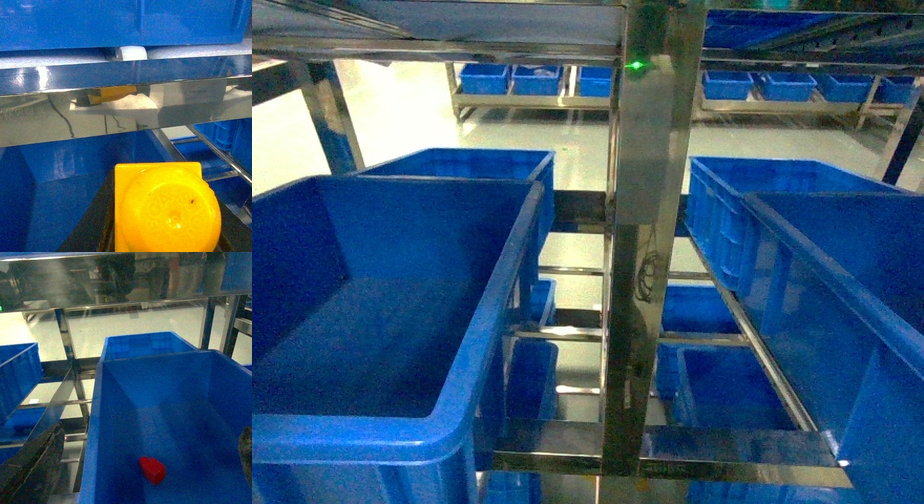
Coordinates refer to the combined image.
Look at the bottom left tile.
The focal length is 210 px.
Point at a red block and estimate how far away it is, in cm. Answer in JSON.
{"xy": [152, 468], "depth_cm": 41.5}
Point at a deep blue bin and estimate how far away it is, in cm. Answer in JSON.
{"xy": [212, 388], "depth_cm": 63.4}
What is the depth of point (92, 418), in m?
0.355
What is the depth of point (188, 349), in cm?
76.8
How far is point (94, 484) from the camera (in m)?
0.241
